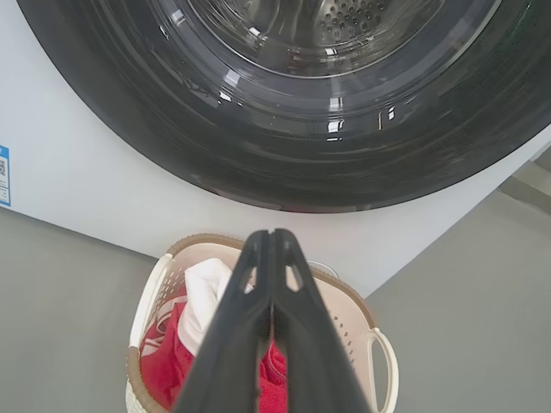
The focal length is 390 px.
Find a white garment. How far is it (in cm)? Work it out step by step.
Location: (208, 274)
Edges: (179, 339), (214, 258)
Apparent size = √((214 − 179)² + (339 − 258)²) = 88 px
Actual size ≈ 9.4 cm
Distance = focal length × actual size / apparent size = 390 × 9.4 / 88 = 41.7 cm
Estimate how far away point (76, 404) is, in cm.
42.4
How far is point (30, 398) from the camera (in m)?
0.41
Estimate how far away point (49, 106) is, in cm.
42.3
